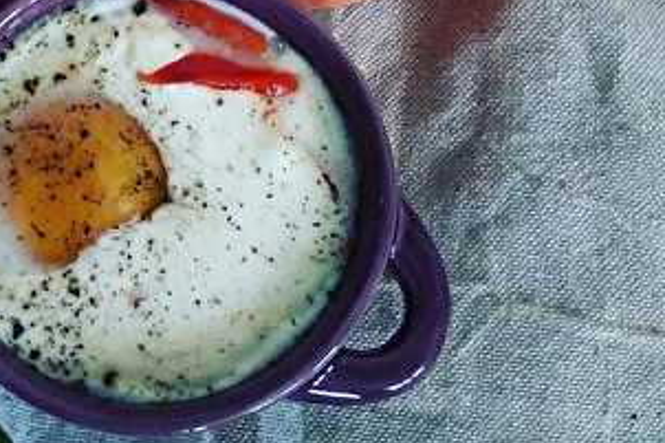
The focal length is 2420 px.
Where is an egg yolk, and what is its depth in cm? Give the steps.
Position in the image: (80, 177)
Endpoints: (16, 223), (144, 131)
Span in the image = sqrt((144 - 16)^2 + (223 - 131)^2) = 158 px
True span ≈ 3.5 cm
Depth = focal length * true span / span in the image = 2420 * 3.5 / 158 = 53.6 cm
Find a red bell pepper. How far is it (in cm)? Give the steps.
Position in the image: (223, 76)
Endpoints: (139, 73), (296, 82)
Span in the image = sqrt((296 - 139)^2 + (82 - 73)^2) = 157 px
True span ≈ 3.5 cm
Depth = focal length * true span / span in the image = 2420 * 3.5 / 157 = 53.9 cm
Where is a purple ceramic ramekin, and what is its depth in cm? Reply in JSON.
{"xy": [282, 373], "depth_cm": 51.4}
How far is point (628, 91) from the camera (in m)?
0.600
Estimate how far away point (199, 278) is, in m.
0.526
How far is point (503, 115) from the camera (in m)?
0.595
